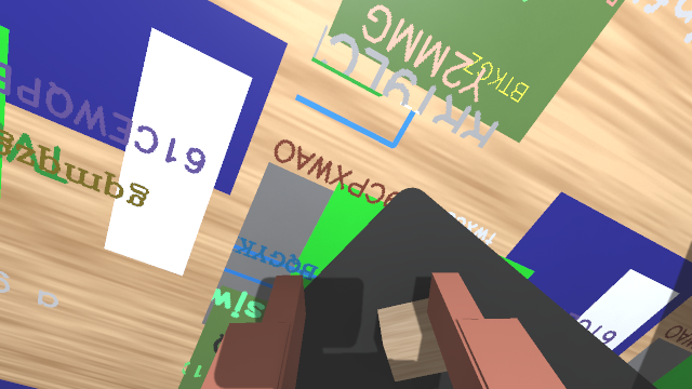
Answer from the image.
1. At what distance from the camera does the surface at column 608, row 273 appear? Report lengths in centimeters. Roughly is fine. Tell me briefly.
It's 16 cm away.
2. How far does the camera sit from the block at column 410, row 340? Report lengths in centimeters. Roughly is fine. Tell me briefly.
15 cm from the camera.
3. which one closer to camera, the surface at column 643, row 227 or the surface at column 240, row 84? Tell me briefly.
The surface at column 240, row 84 is closest.
